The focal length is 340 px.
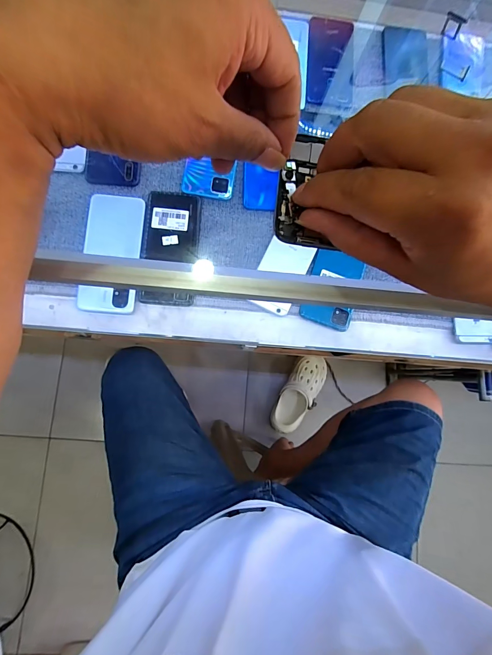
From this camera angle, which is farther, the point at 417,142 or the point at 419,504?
the point at 419,504

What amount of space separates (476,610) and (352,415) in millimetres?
446

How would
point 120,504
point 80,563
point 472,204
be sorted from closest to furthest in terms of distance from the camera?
point 472,204, point 120,504, point 80,563

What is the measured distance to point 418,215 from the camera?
142mm

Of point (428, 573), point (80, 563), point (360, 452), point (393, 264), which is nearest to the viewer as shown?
point (393, 264)

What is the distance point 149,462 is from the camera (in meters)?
0.539

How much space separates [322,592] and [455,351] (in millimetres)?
396

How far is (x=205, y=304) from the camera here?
0.474 meters

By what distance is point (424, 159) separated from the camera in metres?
0.143

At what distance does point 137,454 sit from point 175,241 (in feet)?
1.121

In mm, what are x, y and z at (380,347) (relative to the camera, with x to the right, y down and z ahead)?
(201, 31, 504)

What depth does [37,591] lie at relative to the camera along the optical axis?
955 mm

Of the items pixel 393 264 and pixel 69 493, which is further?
pixel 69 493

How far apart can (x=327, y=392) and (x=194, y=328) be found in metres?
0.738

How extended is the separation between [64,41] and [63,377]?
43.07 inches

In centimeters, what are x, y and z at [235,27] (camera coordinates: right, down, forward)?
(-0.4, -11.8, 13.2)

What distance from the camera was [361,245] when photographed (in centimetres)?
18.4

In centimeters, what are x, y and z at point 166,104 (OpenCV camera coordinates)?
(-3.2, -8.9, 13.3)

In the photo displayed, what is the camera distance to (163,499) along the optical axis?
1.708 feet

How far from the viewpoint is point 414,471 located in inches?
22.58

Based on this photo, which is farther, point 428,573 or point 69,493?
point 69,493

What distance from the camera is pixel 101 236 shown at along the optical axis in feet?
1.542

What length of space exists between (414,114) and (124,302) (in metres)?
0.399
